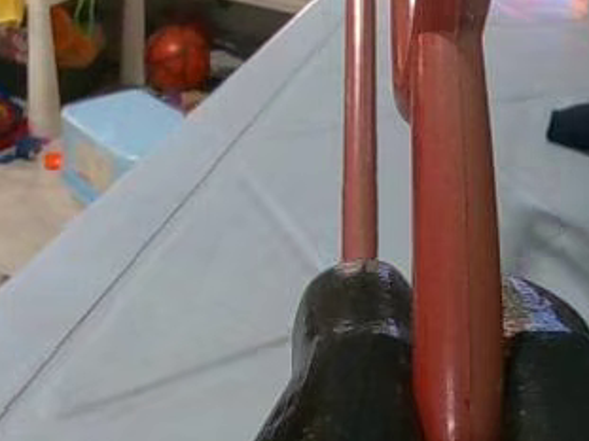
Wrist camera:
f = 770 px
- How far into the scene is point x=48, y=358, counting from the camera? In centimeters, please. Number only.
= 21.1
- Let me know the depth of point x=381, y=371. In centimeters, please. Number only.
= 6.7
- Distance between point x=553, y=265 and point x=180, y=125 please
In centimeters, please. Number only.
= 17.1
